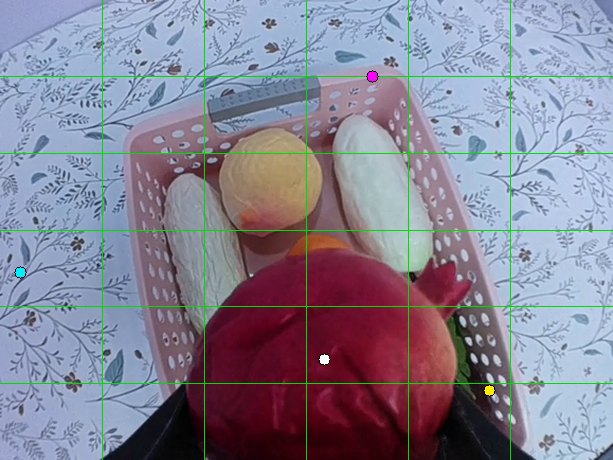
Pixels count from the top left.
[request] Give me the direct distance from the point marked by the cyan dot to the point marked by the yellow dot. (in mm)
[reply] 421 millimetres
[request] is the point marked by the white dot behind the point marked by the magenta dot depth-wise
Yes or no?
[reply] no
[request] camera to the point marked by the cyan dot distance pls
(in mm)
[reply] 280 millimetres
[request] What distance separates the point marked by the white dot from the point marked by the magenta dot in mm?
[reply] 229 millimetres
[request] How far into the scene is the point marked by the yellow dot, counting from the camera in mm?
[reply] 213 millimetres
